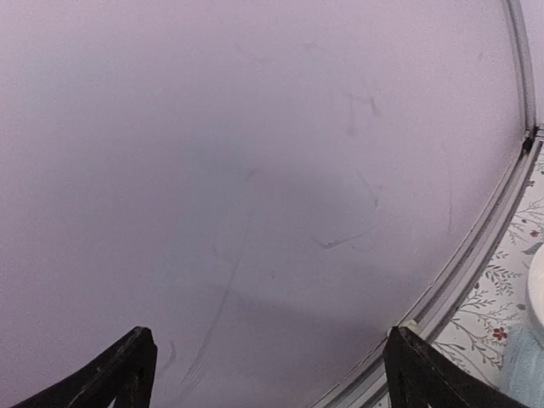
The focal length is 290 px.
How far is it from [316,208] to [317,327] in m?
0.101

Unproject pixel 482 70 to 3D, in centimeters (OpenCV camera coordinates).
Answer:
(26.9, -16.4, 27.2)

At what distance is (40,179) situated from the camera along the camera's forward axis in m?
0.125

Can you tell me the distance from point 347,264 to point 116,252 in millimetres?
165

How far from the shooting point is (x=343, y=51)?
180mm

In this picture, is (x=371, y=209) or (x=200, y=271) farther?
(x=371, y=209)

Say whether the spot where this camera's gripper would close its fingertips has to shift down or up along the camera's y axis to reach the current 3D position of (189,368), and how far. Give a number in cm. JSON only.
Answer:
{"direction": "down", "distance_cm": 6.7}

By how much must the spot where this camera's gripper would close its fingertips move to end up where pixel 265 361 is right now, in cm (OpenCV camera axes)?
(-0.3, 7.4, 10.9)

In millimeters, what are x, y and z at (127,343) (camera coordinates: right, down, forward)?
(-45, 46, 77)

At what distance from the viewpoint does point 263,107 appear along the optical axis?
0.541ft

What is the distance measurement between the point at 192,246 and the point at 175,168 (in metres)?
0.046

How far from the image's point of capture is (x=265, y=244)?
0.594 ft

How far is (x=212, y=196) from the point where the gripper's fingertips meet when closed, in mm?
93

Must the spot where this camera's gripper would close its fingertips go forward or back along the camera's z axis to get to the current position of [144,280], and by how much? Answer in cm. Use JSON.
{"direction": "forward", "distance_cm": 6.1}

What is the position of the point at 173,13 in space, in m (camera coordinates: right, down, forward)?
(-0.053, -0.105, 0.133)

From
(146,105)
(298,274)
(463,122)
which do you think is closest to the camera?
(146,105)

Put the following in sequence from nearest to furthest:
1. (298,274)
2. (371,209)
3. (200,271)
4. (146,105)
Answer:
(146,105), (200,271), (298,274), (371,209)

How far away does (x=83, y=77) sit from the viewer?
0.404 feet

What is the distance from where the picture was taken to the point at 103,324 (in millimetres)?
152

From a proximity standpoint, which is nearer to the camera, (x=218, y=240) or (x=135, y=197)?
(x=135, y=197)

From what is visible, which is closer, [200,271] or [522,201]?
[200,271]

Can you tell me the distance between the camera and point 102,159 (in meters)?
0.137

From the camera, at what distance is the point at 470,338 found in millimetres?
198

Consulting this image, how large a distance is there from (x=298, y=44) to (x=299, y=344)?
0.722 feet

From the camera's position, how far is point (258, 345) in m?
0.196

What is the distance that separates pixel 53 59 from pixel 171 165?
0.093m

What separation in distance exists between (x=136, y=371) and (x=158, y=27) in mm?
162
